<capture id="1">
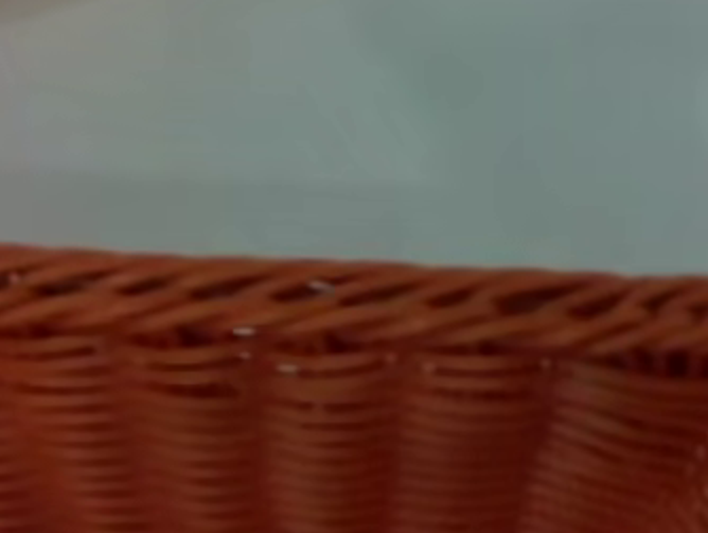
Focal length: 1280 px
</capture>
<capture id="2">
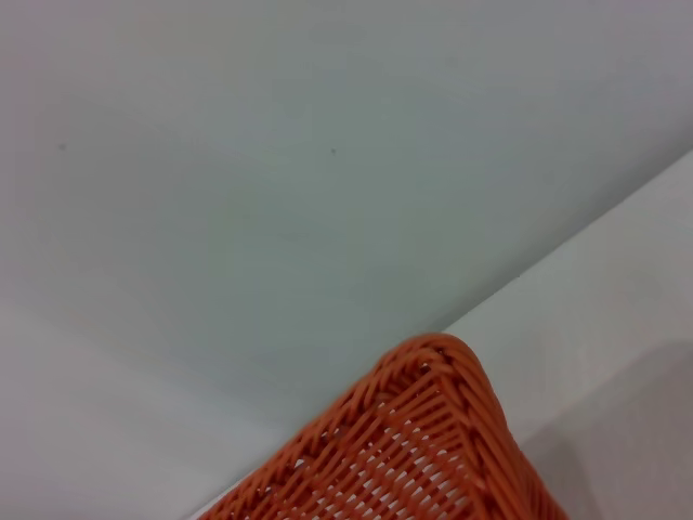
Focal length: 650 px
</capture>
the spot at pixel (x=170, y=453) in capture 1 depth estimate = 21.5 cm
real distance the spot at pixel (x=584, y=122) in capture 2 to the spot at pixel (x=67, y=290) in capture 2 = 39.5 cm
